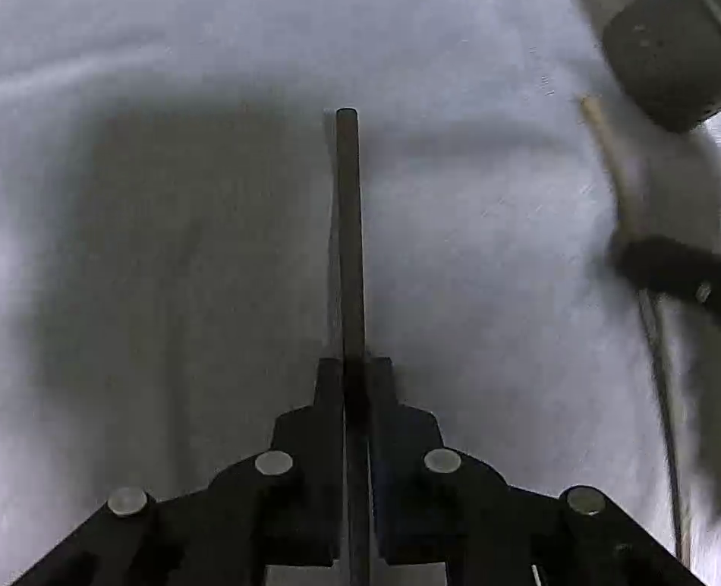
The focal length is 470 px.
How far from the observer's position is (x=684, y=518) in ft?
0.535

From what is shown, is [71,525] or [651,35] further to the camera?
[651,35]

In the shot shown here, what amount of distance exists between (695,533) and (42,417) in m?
0.278

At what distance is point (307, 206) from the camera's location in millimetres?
143

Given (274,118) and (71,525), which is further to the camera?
(274,118)

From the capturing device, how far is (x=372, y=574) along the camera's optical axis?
129mm

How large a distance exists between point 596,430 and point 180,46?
0.209 meters

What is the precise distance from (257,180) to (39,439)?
10.7 cm

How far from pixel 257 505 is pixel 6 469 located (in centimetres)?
10.2

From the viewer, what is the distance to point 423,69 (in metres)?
0.162

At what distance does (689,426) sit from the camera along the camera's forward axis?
0.557 feet

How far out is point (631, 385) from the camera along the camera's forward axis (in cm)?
16.3

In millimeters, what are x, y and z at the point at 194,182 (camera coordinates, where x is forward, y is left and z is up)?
(135, 51, 34)

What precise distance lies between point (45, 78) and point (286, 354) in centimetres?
13.1

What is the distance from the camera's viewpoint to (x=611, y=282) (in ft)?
0.549

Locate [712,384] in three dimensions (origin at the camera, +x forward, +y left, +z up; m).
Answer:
(0.177, -0.171, -0.049)

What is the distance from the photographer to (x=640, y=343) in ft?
0.549

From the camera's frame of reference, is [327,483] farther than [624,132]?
No

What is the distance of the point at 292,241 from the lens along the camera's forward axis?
0.140 meters

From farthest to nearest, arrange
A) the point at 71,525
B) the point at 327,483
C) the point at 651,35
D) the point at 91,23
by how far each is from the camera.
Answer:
the point at 651,35
the point at 91,23
the point at 71,525
the point at 327,483

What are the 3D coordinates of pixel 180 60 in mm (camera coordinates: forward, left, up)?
(140, 63, 81)

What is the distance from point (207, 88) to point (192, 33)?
27 mm

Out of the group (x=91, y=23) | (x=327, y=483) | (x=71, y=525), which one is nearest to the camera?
(x=327, y=483)
